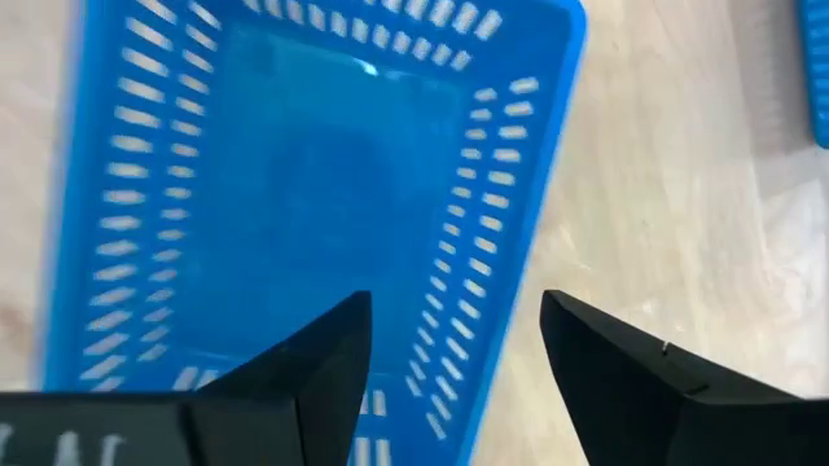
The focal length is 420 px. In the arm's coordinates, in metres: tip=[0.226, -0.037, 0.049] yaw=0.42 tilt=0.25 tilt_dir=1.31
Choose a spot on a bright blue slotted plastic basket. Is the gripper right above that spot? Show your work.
Bright blue slotted plastic basket: at (298, 194)
Spot straight below the gripper: (421, 260)
Error right in the image ≈ -0.045 m
Error up in the image ≈ 0.026 m
Image right, in the arm's axes = (cos(yaw), sin(yaw)) = (cos(0.42), sin(0.42)) = (0.913, 0.408)
Image up, in the arm's axes = (-sin(yaw), cos(yaw)) = (-0.408, 0.913)
Move = error right × image right + error up × image up = -0.045 × (0.913, 0.408) + 0.026 × (-0.408, 0.913) = (-0.052, 0.005) m
Goal = tip + move = (0.226, -0.037) + (-0.052, 0.005) = (0.174, -0.032) m
Length of the move = √((-0.052)² + 0.005²) = 0.052 m
Lined up (within 0.02 m)? 0.052 ≥ 0.02, so no
